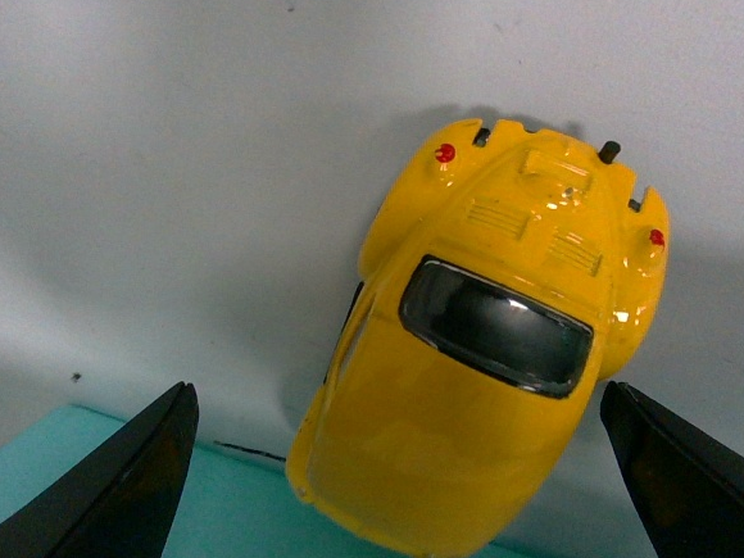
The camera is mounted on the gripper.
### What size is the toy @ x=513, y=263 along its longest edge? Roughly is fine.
8 cm

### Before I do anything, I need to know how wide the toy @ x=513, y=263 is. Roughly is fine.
4 cm

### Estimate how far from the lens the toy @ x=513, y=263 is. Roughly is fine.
7 cm

